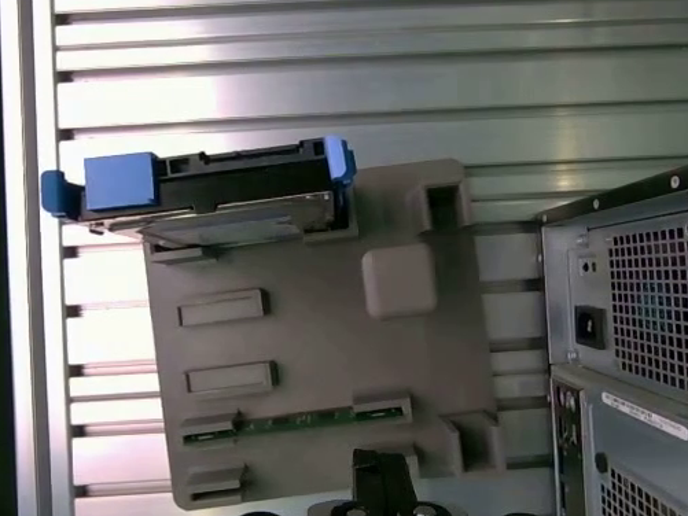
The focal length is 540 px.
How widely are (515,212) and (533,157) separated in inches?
1.57

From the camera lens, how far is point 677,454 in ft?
0.734

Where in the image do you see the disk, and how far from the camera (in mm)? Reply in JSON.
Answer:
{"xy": [205, 187], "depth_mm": 211}

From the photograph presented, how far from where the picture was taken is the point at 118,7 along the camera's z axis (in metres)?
0.371

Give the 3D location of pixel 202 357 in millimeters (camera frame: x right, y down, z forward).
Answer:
(-92, 65, 353)

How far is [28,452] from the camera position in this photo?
0.357 meters

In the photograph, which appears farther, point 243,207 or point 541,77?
point 541,77

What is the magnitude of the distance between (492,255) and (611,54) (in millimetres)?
165

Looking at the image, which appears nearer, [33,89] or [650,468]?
[650,468]

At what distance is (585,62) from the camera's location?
37.4cm

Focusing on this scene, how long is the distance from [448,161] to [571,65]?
0.367 feet

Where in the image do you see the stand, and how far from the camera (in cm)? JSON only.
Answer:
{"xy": [308, 338], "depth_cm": 35.6}

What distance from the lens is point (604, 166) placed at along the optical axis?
0.371 meters

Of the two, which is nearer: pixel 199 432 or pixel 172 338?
pixel 199 432

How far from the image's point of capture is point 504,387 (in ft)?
1.195

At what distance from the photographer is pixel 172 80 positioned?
369mm

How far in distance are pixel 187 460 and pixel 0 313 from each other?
3.481ft

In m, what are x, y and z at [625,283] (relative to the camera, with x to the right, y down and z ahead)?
(0.151, 0.014, 0.288)

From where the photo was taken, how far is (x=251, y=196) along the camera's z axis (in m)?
0.211
